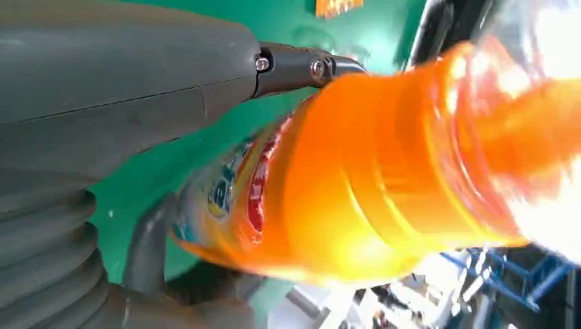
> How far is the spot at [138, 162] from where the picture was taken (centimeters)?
28.4
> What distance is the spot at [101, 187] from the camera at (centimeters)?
26.0
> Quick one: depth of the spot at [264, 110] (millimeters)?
409
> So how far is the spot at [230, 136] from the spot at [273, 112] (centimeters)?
8.2
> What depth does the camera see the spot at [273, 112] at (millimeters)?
426
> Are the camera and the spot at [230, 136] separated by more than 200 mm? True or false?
true
